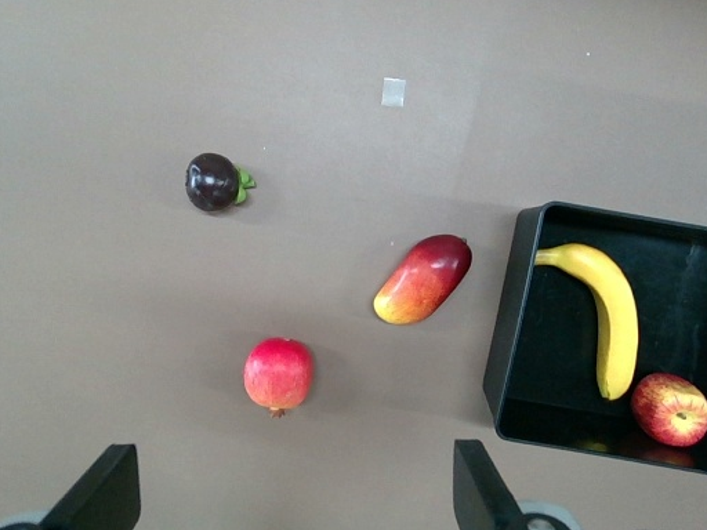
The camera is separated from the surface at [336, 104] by 59.1 centimetres.
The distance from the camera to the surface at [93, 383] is 63.5 centimetres.
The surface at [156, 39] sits 58.0 centimetres from the camera.
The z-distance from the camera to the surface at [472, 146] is 59.9 centimetres.
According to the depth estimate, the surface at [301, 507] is 65.7 centimetres from the camera.
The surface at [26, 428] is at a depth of 64.4 centimetres.
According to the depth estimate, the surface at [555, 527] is 10.6 centimetres from the camera.
